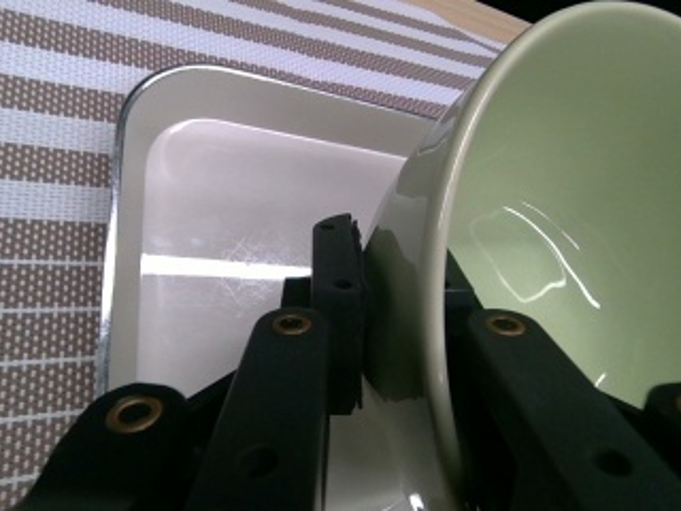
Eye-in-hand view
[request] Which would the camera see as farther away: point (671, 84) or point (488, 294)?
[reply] Point (488, 294)
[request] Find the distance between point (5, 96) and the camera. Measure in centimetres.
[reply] 12.7cm
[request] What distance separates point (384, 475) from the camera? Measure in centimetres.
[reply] 13.2cm
